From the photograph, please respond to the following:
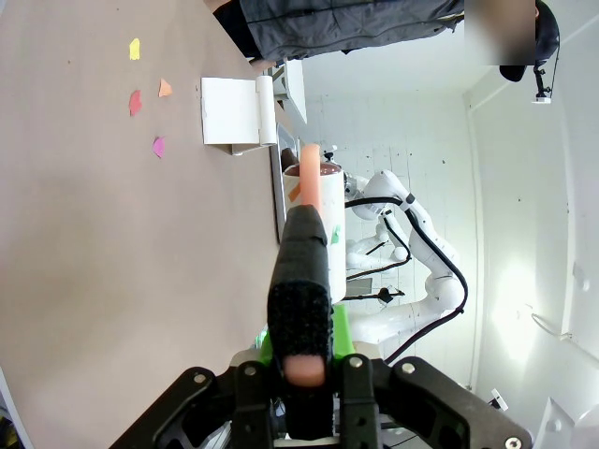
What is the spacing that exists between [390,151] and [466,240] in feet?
4.76

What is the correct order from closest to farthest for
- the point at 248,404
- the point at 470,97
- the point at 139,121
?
the point at 248,404 → the point at 139,121 → the point at 470,97

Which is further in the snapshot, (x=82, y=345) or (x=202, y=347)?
(x=202, y=347)

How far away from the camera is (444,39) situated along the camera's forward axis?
2625 millimetres

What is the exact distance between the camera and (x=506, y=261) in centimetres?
299.6

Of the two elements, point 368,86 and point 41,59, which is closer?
point 41,59

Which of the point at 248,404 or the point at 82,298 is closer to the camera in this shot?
the point at 248,404

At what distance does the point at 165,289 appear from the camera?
339 mm

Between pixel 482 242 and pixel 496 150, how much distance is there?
1143 millimetres

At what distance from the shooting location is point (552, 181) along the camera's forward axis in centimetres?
207.3

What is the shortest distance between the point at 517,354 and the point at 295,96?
2.96 m

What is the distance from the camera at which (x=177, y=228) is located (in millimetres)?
373

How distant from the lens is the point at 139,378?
0.895 feet

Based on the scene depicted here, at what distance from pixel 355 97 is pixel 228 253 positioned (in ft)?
13.21

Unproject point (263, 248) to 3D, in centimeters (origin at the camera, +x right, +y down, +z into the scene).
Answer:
(-9.7, 1.4, 76.5)

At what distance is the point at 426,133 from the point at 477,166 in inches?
30.11

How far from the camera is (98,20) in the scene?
21.0 centimetres

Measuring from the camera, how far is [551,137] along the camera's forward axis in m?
2.00

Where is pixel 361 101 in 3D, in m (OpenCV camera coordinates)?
(0.708, -1.793, 4.014)

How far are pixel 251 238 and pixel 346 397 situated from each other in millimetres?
596

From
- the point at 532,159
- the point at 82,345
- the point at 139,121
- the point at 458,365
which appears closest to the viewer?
the point at 82,345

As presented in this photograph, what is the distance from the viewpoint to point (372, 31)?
0.72 metres

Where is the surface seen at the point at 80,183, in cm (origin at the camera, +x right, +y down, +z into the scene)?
(-17.3, -4.5, 21.6)
